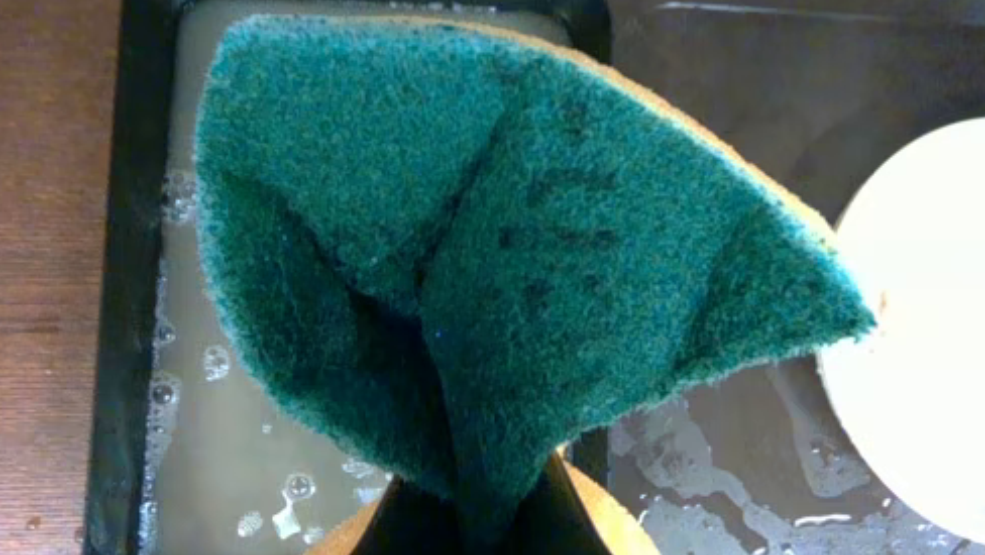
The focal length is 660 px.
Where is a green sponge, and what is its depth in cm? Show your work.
Location: (501, 255)
Endpoints: (360, 453), (619, 77)
Apparent size = sqrt((619 - 360)^2 + (453 - 77)^2) = 457 px
Actual size: about 4.8 cm
Distance from the camera = focal length * actual size / apparent size = 660 * 4.8 / 457 = 6.9 cm
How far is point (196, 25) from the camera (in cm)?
28.3
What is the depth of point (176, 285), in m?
0.272
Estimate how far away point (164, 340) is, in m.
0.269
